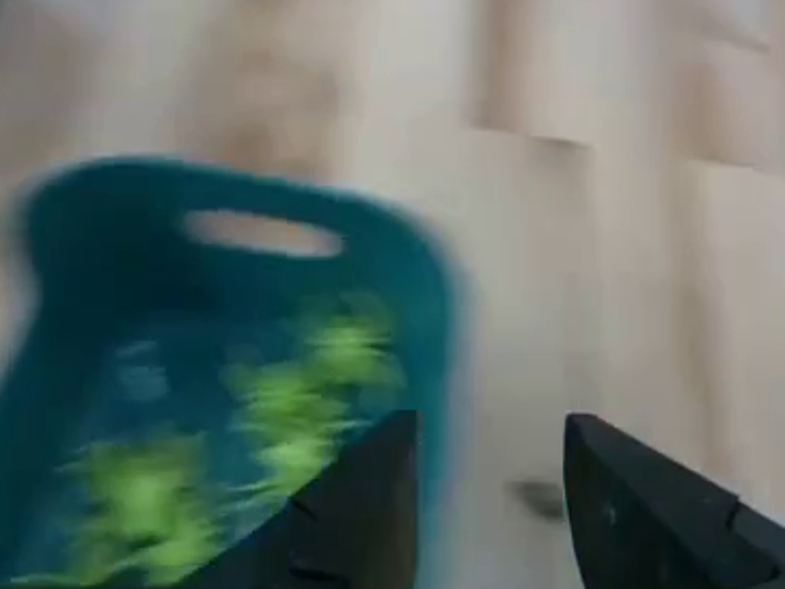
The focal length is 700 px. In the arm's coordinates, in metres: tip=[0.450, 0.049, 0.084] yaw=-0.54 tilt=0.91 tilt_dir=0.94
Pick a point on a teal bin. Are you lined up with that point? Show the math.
Teal bin: at (173, 311)
Where the gripper would land, going straight down: (433, 568)
Offset right in the image ≈ -0.075 m
Offset up in the image ≈ 0.063 m
Image right, in the arm's axes = (cos(yaw), sin(yaw)) = (cos(-0.54), sin(-0.54)) = (0.858, -0.514)
Image up, in the arm's axes = (-sin(yaw), cos(yaw)) = (0.514, 0.858)
Move = offset right × image right + offset up × image up = -0.075 × (0.858, -0.514) + 0.063 × (0.514, 0.858) = (-0.032, 0.093) m
New position = tip + move = (0.450, 0.049) + (-0.032, 0.093) = (0.418, 0.142) m
Length of the move = √((-0.032)² + 0.093²) = 0.098 m
Lined up (within 0.02 m)? 0.098 ≥ 0.02, so no
